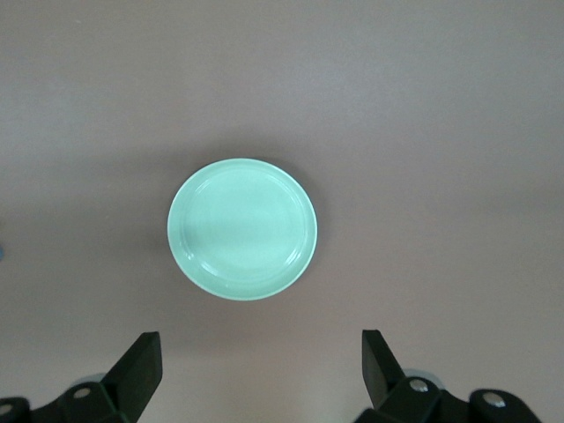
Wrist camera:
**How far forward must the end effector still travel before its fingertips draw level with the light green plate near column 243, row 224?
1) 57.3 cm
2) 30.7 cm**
2)

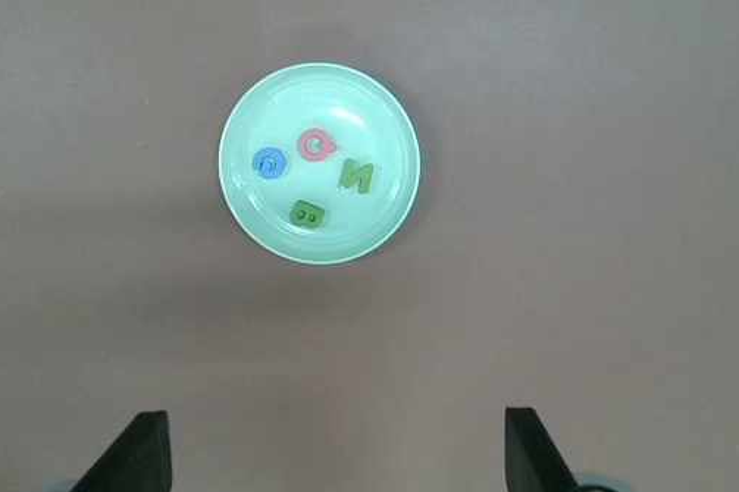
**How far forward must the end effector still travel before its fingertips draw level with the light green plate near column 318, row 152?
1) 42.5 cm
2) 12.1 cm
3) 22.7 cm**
1)

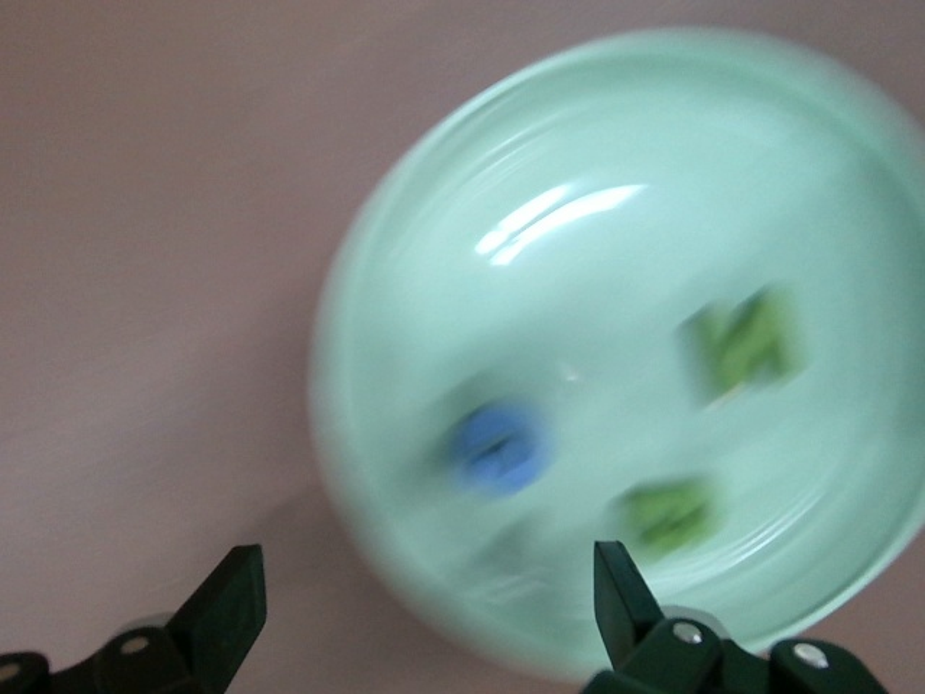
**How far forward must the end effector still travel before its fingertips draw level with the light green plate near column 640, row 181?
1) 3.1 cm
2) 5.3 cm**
1)

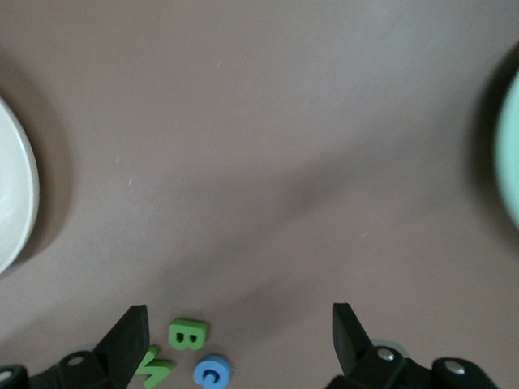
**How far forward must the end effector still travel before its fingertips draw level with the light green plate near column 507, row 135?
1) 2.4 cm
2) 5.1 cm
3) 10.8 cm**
2)

